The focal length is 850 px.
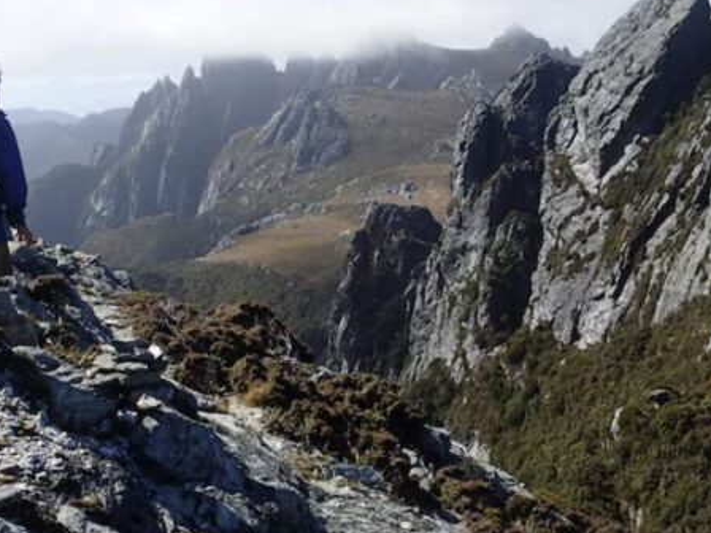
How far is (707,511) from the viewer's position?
49487mm

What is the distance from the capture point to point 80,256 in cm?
3169

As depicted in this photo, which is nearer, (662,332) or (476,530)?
(476,530)

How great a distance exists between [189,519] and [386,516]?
394 cm

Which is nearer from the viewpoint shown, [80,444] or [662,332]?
[80,444]

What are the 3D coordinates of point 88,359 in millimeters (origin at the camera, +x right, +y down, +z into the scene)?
(-4567, 1593, 15020)

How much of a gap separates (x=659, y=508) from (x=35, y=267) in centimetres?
4281

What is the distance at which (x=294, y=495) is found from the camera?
12.2 metres

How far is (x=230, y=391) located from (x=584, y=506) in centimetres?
2540

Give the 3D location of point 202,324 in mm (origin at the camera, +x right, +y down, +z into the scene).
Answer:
(-4040, 1539, 22996)

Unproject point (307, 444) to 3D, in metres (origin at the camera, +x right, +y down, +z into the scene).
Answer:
(-0.88, 3.33, 15.98)

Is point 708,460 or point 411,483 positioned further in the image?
point 708,460

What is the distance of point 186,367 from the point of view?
18469 millimetres

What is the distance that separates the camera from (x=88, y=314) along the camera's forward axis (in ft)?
67.6

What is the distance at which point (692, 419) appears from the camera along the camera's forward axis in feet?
189

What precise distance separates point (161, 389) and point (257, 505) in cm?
309

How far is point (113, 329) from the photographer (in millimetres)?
21167

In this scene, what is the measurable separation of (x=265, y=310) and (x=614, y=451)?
44.5 meters

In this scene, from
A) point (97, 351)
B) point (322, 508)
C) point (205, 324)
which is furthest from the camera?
point (205, 324)

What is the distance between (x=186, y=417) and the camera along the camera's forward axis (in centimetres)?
1306

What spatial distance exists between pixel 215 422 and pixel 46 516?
548 cm

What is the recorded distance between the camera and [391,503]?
564 inches

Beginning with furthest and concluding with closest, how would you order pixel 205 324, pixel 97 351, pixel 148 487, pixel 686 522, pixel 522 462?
pixel 522 462 → pixel 686 522 → pixel 205 324 → pixel 97 351 → pixel 148 487
